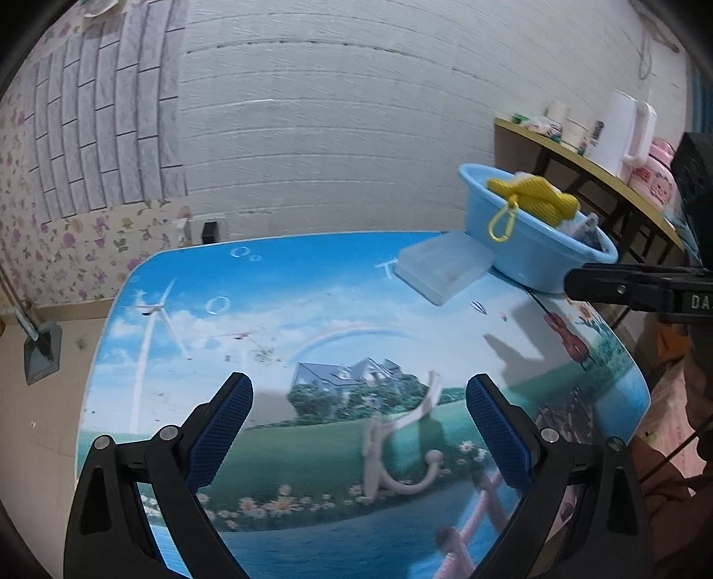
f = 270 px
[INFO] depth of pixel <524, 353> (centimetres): 21.5
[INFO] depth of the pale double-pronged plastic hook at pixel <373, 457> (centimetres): 14.0
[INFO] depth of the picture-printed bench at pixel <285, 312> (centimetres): 21.8
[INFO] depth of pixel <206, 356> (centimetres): 17.5
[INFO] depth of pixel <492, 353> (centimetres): 21.2
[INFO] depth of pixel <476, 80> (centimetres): 54.1
